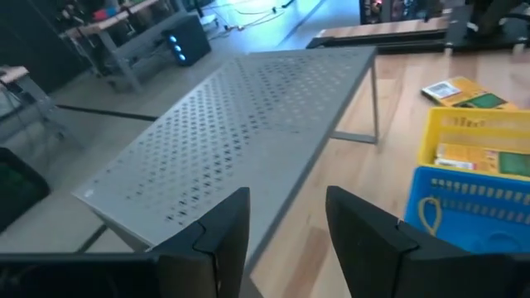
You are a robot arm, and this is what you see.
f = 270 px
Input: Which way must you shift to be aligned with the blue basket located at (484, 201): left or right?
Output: right
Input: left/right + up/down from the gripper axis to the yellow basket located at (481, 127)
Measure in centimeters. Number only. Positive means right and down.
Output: (26.8, 3.3)
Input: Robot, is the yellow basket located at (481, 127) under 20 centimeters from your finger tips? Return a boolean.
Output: false
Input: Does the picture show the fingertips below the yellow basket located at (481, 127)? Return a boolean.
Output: true
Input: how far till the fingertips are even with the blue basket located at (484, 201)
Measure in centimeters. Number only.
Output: 15.0
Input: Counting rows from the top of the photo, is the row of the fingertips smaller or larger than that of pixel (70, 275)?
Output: smaller
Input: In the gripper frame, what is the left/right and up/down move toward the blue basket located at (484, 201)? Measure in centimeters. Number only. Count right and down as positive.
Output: (22.0, 9.0)
